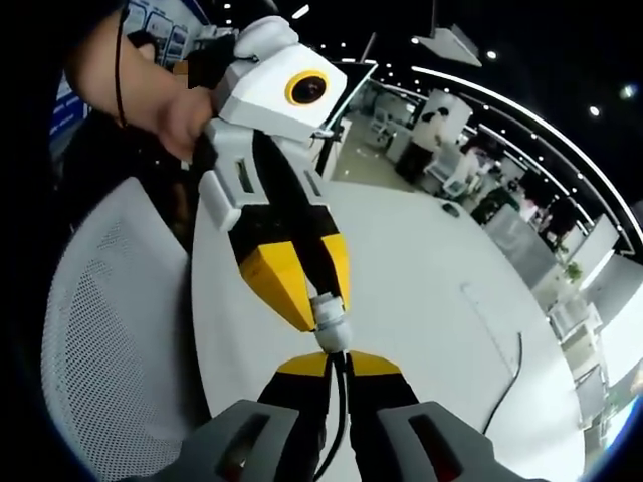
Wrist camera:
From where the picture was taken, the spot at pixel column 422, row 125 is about 2881 millimetres away.
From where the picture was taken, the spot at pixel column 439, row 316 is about 376 millimetres away.
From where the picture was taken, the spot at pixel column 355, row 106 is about 4492 millimetres away.
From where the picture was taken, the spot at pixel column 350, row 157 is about 3169 millimetres away.
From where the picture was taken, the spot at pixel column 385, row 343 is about 298 millimetres away.
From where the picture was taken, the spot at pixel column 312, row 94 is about 105 millimetres away.
